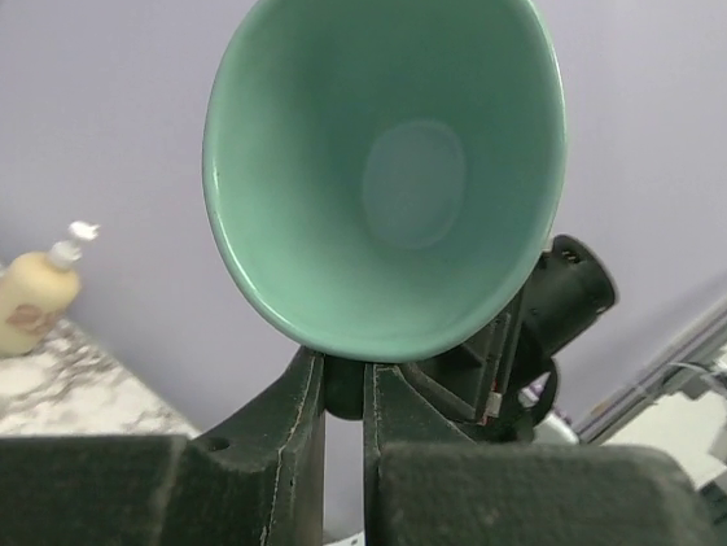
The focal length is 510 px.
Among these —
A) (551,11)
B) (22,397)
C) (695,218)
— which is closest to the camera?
(22,397)

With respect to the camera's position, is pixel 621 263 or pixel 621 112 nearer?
pixel 621 112

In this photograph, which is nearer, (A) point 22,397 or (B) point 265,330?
(A) point 22,397

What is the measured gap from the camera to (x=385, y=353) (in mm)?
115

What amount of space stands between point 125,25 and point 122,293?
0.383m

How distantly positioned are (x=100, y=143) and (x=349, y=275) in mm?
728

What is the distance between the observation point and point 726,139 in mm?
667

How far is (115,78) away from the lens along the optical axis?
0.715 meters

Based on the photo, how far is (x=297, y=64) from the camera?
0.442 ft

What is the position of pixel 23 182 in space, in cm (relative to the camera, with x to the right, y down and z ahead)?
(-50.5, -13.5, 75.8)

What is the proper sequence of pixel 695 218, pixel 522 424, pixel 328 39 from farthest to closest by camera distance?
pixel 695 218 → pixel 522 424 → pixel 328 39

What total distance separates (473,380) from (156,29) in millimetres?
698

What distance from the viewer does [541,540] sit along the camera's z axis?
0.029 m

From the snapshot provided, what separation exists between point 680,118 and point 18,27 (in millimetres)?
908

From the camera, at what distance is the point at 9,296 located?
23.31 inches

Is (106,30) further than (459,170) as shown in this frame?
Yes

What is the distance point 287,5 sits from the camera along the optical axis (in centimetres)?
12.3

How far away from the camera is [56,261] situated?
60.2cm

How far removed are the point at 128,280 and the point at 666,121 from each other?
802mm

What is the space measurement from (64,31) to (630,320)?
900 mm

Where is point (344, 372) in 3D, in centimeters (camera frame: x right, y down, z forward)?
(-0.4, 2.3, 11.6)

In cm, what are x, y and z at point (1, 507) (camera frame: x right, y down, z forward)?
(-2.2, 1.4, 3.1)

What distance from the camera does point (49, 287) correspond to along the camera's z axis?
1.967 feet
